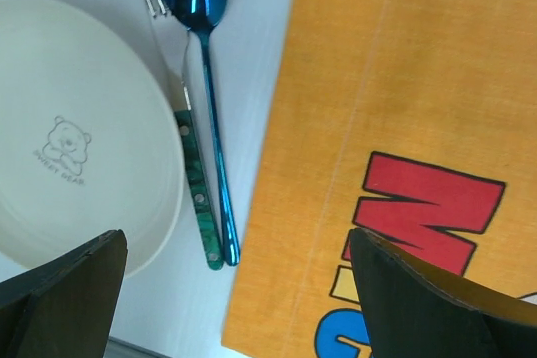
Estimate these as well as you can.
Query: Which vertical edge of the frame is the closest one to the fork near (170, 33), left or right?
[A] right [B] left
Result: [B] left
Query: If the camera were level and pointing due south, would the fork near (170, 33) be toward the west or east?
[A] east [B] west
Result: [A] east
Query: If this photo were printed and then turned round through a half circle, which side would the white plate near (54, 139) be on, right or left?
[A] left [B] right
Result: [B] right
